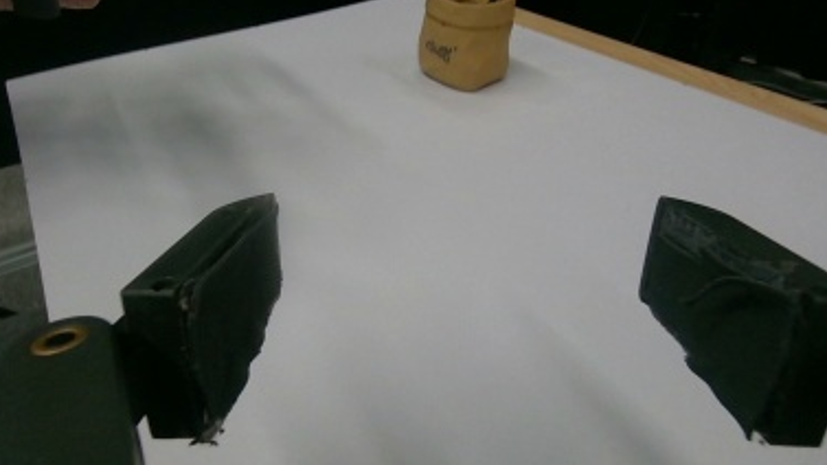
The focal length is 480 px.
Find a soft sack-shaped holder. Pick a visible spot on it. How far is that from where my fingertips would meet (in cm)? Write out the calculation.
Where the fingertips would meet: pixel (451, 229), depth ≈ 11.2 cm
Soft sack-shaped holder: pixel (468, 33), depth ≈ 39.5 cm
Ahead = object depth - fingertip depth = 39.5 - 11.2 = 28.3 cm
Right of the fingertips ≈ 3.6 cm
Down from the fingertips ≈ -14.5 cm
Straight-line distance = sqrt(ahead^2 + right^2 + down^2) = sqrt(28.3^2 + 3.6^2 + (-14.5)^2) = 32.0 cm
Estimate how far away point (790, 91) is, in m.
1.763
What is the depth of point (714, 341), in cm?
7.7
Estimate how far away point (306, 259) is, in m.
0.266
